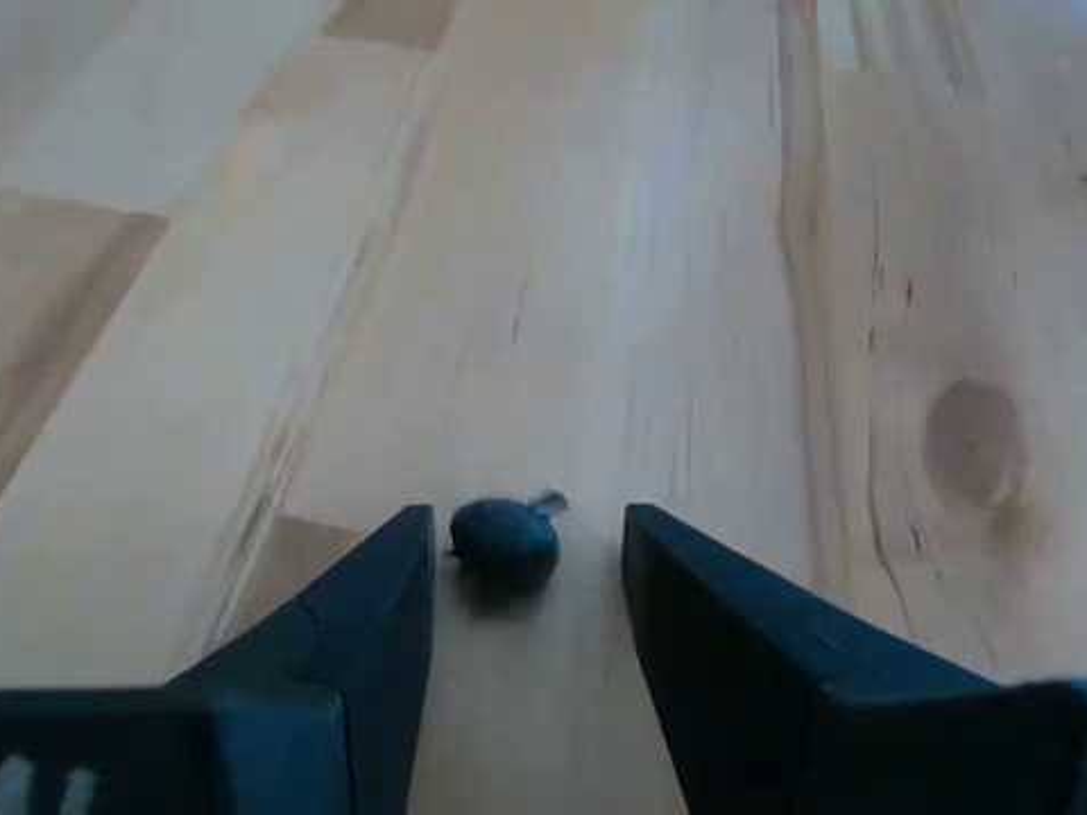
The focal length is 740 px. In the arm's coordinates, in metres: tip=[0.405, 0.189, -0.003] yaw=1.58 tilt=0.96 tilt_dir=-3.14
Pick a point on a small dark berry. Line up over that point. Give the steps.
Small dark berry: pixel (506, 539)
Spot straight below the gripper: (540, 534)
Offset right in the picture ≈ -0.005 m
Offset up in the picture ≈ -0.003 m
Picture right, in the arm's axes = (cos(yaw), sin(yaw)) = (cos(1.58), sin(1.58)) = (-0.009, 1.000)
Picture up, in the arm's axes = (-sin(yaw), cos(yaw)) = (-1.000, -0.009)
Move = offset right * picture right + offset up * picture up = -0.005 * (-0.009, 1.000) + (-0.003) * (-1.000, -0.009) = (0.003, -0.005) m
Target = tip + move = (0.405, 0.189) + (0.003, -0.005) = (0.408, 0.184) m
Distance to move = sqrt(0.003^2 + (-0.005)^2) = 0.006 m
Lined up before the move (within 0.02 m)? 0.006 < 0.02, so yes
